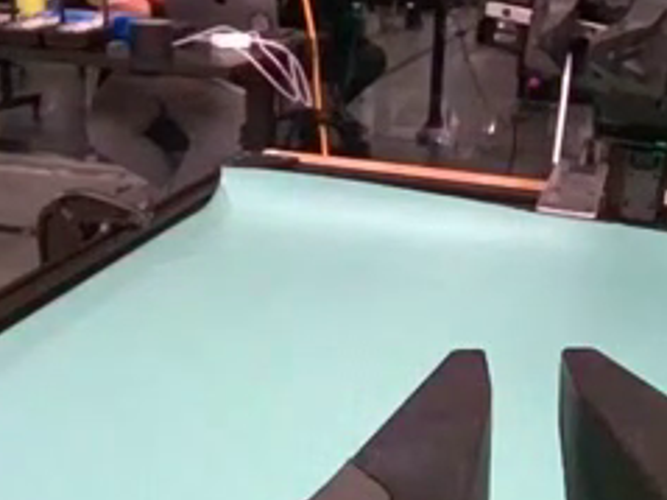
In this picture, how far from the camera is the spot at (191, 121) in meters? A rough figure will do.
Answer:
3.0
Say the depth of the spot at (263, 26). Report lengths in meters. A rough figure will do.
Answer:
2.4
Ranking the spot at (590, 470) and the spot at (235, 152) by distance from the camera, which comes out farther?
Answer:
spot at (235, 152)
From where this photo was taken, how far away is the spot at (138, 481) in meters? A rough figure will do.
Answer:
0.4
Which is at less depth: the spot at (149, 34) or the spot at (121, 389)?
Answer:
spot at (121, 389)
